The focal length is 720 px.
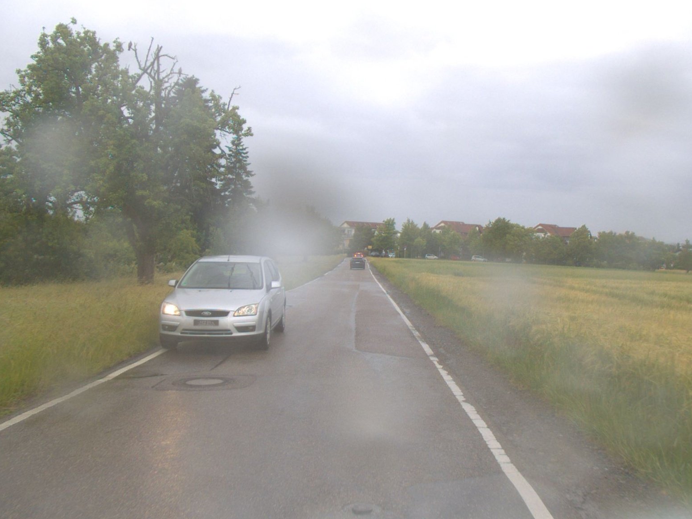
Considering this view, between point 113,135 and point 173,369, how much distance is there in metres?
15.4

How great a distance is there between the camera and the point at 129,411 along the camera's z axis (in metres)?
7.30

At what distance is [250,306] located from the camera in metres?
12.2

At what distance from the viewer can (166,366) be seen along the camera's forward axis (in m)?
10.2

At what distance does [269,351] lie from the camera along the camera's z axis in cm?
1185

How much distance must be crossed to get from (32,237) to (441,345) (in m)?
26.7

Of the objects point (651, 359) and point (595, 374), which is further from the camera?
point (595, 374)

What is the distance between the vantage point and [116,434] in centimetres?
640

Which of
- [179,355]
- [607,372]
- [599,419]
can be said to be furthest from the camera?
[179,355]

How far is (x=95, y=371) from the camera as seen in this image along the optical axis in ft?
32.6

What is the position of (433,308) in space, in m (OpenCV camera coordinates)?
(2.47, 1.33, 20.42)

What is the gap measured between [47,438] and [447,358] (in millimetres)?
6419

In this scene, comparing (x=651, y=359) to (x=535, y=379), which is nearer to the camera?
(x=651, y=359)

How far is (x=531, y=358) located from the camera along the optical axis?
30.7ft

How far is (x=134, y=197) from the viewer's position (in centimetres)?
2587

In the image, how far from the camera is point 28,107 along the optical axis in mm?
26518

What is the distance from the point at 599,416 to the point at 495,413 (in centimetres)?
123

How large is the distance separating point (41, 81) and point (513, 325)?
66.5 ft

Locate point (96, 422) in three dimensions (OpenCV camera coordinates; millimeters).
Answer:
(-2296, 1434, 6784)

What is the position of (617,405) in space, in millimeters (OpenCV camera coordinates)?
(2448, 1258, 6433)

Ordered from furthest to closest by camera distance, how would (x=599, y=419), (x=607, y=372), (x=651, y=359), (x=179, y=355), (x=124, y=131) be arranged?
(x=124, y=131) > (x=179, y=355) > (x=607, y=372) > (x=651, y=359) > (x=599, y=419)

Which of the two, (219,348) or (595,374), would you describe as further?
(219,348)

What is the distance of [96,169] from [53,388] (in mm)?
17298
